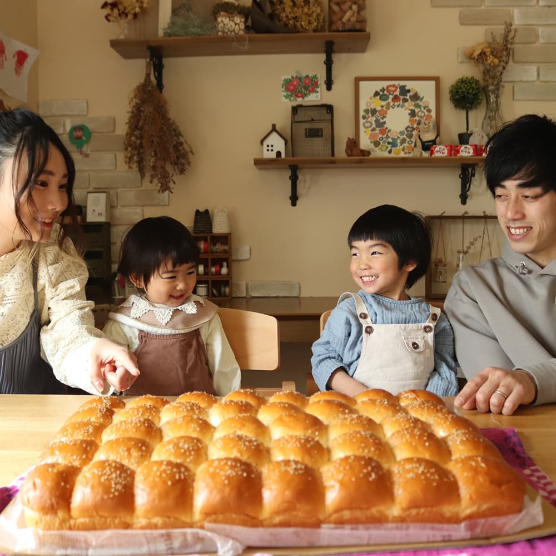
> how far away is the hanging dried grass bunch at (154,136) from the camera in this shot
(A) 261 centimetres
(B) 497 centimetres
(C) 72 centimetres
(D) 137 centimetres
A
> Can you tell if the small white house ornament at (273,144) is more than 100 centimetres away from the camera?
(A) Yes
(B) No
A
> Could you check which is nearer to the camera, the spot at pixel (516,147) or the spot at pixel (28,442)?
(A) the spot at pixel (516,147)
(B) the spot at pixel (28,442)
B
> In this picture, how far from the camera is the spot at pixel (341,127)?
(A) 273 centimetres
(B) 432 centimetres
A
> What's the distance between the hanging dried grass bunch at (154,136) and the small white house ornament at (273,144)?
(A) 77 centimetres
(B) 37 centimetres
B
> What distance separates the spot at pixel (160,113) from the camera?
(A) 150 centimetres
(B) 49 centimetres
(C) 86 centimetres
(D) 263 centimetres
D
